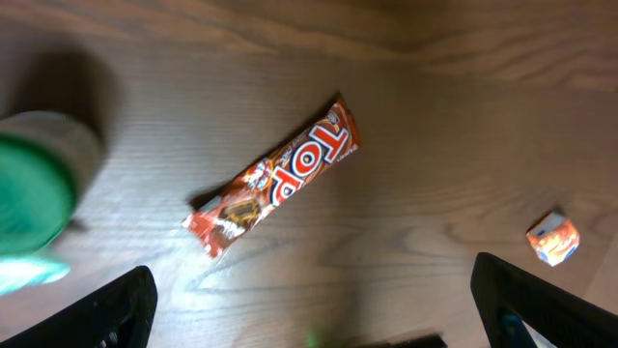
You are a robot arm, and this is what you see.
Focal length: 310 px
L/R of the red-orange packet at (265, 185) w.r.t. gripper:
Left.
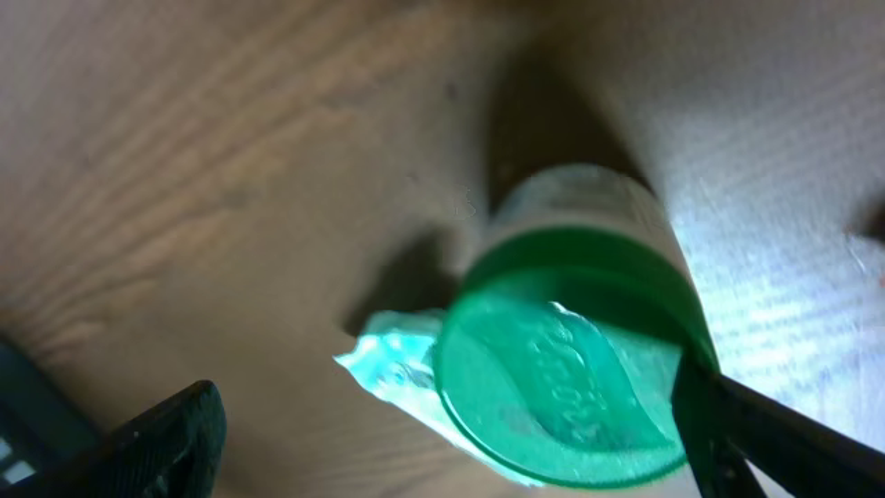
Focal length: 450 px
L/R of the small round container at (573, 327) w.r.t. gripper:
Right.
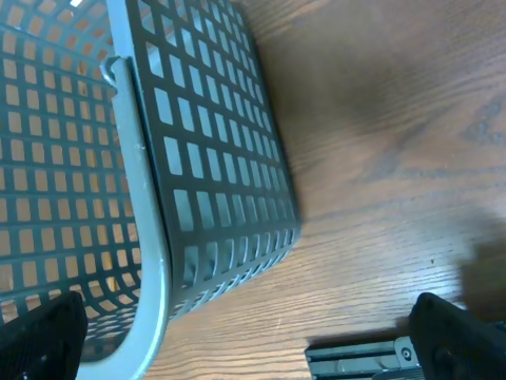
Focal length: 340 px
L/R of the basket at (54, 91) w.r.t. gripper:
Left.
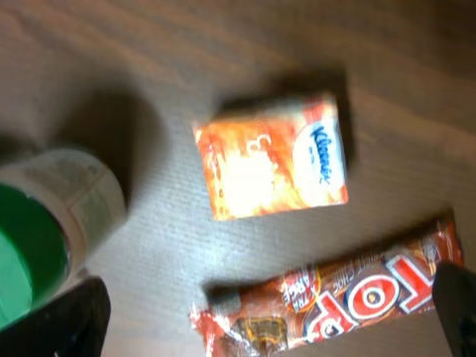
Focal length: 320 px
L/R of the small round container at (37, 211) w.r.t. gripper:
Left.
